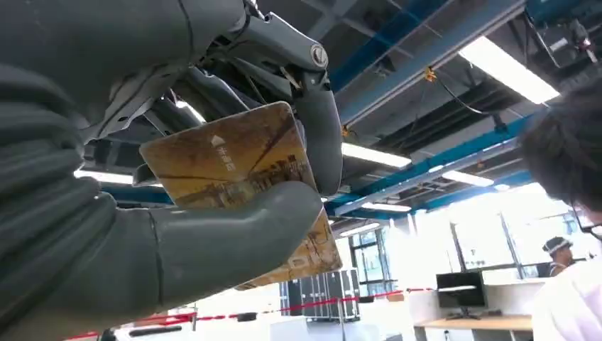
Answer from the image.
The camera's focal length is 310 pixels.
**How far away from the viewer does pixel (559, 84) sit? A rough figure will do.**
276 cm.

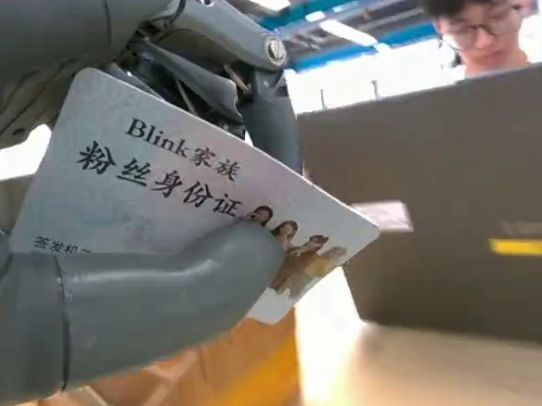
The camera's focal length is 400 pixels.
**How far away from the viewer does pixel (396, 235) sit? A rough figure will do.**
38 cm.

